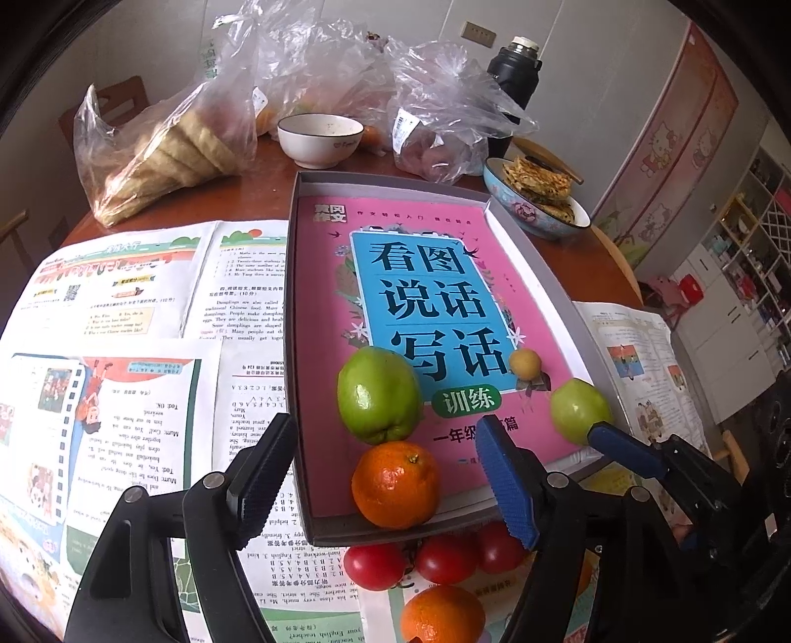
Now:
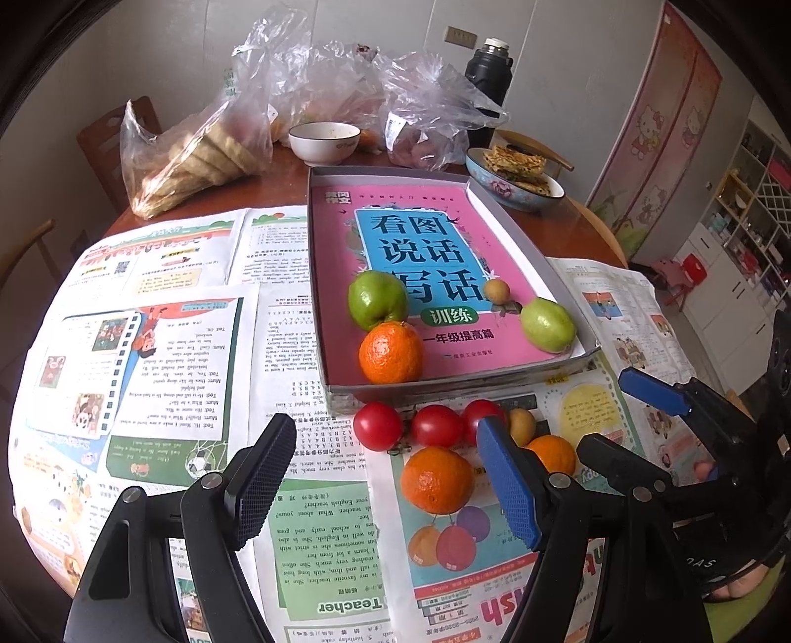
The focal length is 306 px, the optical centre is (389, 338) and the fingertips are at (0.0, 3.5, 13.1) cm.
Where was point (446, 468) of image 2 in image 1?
[454, 623]
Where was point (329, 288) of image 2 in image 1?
[312, 356]
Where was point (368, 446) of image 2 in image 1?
[361, 585]
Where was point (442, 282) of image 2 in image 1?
[459, 348]
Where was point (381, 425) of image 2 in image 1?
[378, 565]
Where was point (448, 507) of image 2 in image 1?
out of view
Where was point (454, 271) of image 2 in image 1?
[473, 331]
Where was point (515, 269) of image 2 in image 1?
[544, 328]
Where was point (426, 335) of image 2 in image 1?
[438, 432]
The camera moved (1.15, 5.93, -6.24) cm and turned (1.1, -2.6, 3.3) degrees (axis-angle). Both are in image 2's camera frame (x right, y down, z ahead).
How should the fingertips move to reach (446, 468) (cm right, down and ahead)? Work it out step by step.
In image 1: (454, 623)
Lens distortion: too large to triangulate
Estimated depth: about 14.4 cm
Right of the camera: about 2.9 cm
Down from the camera: about 6.6 cm
From the fingertips = (right, down, depth) - fingertips = (2.9, 6.6, 14.4) - (0.0, 3.5, 13.1) = (2.9, 3.1, 1.3) cm
Between the fingers? no
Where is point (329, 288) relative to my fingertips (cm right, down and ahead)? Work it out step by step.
In image 1: (312, 356)
Lens distortion: small
Corrected for the turn = (312, 356) rotated by (-1.1, 2.6, -3.3) degrees = (328, 366)
Shift in y = 366 - 288 = 78 px
Pixels from centre = 366 - 338 = 28 px
Depth = (focal length * move down - pixels from centre * move ahead) / shift = (306 * 5.93 - 28 * (-6.24)) / 78 = (1814.58 - (-174.72)) / 78 = 1989.3 / 78 = 25.5 cm
Right of the camera = (x - centre x) * depth / focal length = (329 - 389) * 25.5 / 306 = -5.0 cm
Down from the camera = (y - centre y) * depth / focal length = (288 - 338) * 25.5 / 306 = -4.2 cm
From the fingertips = (right, down, depth) - fingertips = (-5.0, -4.2, 25.5) - (0.0, 3.5, 13.1) = (-5.0, -7.7, 12.4) cm
Between the fingers? no
